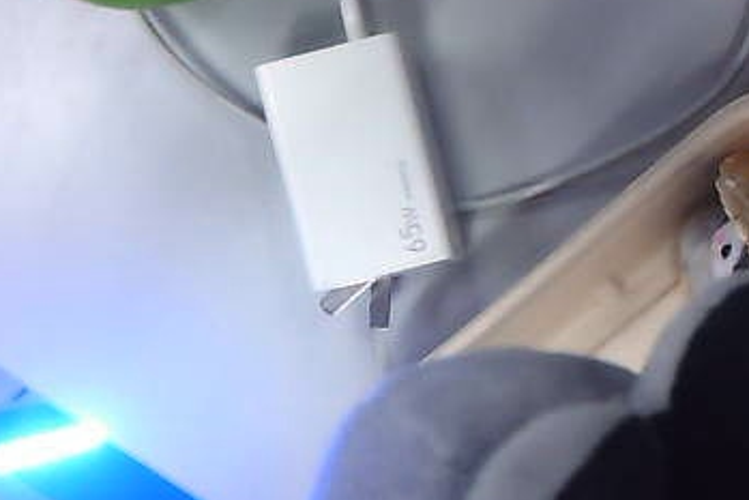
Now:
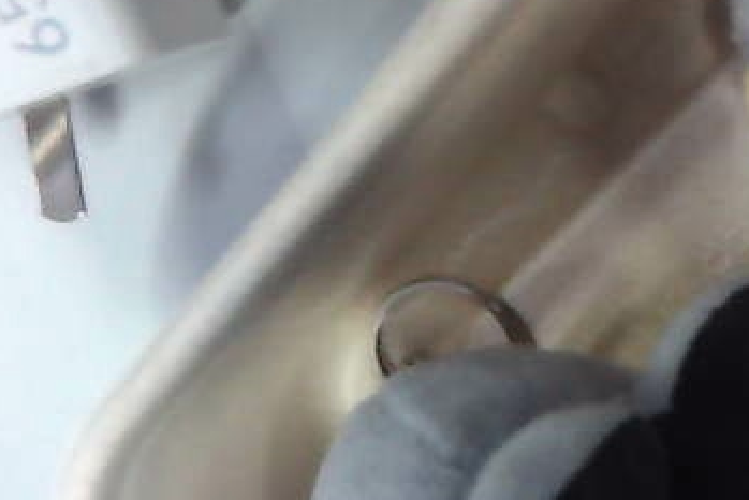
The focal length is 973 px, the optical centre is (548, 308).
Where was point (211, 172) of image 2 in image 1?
[435, 320]
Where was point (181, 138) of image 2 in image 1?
[424, 303]
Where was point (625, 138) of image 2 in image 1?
[632, 313]
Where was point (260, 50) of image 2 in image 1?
[470, 265]
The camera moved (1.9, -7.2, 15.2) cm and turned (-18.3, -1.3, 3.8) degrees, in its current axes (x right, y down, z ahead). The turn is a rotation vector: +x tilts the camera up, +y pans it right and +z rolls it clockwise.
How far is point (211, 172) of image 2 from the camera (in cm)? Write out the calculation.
Same point in image 1: (435, 320)
Lens distortion: small
Corrected for the turn = (435, 320) rotated by (18.3, 1.3, -3.8) degrees = (443, 7)
Parallax in x = 443 - 211 = 232 px
Pixels from centre = 443 - 548 = -105 px
Depth = (focal length * move right - pixels from centre * move ahead) / parallax = (973 * 1.9 - (-105) * 15.2) / 232 = (1848.7 - (-1596)) / 232 = 3444.7 / 232 = 14.8 cm
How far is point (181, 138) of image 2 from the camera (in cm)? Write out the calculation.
Same point in image 1: (424, 303)
Lens distortion: small
Corrected for the turn = (424, 303) rotated by (18.3, 1.3, -3.8) degrees = (430, -10)
Parallax in x = 430 - 181 = 249 px
Pixels from centre = 430 - 548 = -118 px
Depth = (focal length * move right - pixels from centre * move ahead) / parallax = (973 * 1.9 - (-118) * 15.2) / 249 = (1848.7 - (-1793.6)) / 249 = 3642.3 / 249 = 14.6 cm
